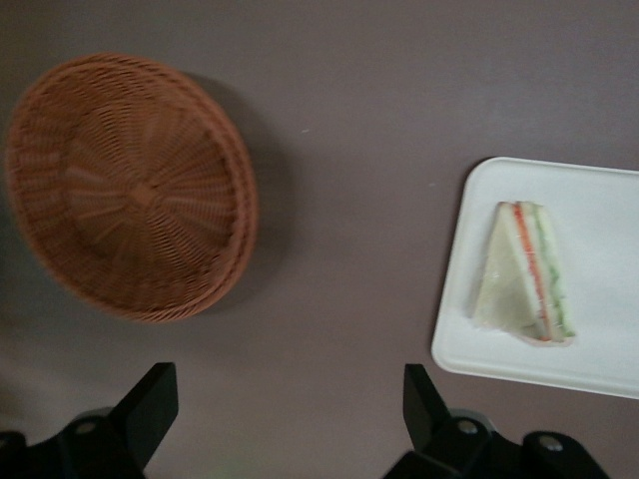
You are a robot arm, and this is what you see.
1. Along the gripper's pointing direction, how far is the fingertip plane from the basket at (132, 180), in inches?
12.0in
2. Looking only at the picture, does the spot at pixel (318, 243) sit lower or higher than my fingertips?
higher
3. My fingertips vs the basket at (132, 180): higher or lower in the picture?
lower
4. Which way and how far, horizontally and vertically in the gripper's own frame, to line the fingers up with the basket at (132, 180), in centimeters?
20.8cm left / 7.9cm up
